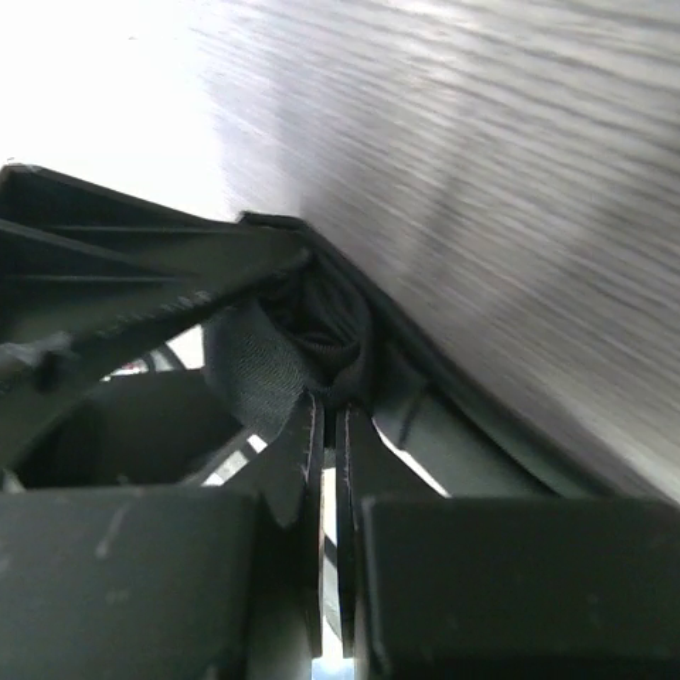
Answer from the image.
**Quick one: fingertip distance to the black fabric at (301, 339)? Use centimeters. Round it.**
Approximately 2 centimeters

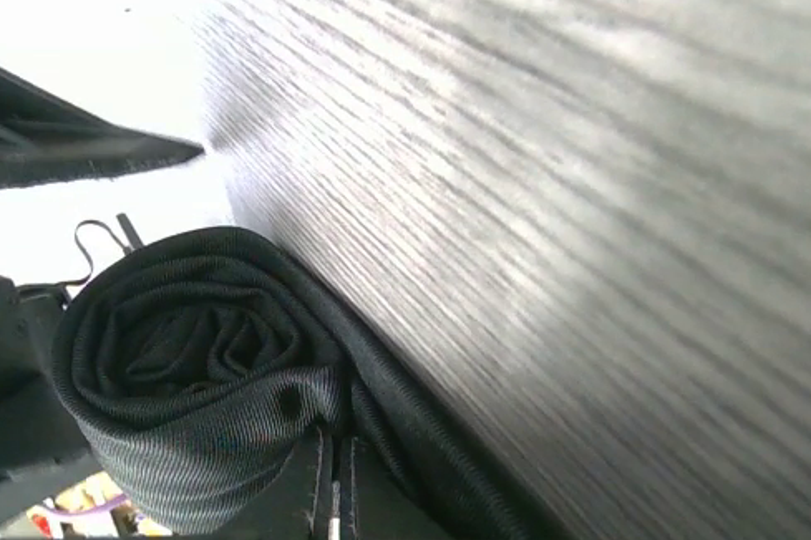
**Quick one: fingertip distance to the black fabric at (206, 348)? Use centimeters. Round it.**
Approximately 4 centimeters

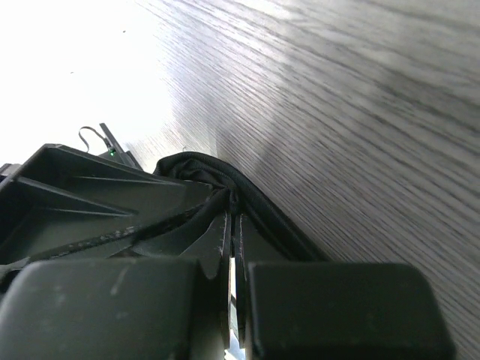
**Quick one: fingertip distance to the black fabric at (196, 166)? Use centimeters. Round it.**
Approximately 3 centimeters

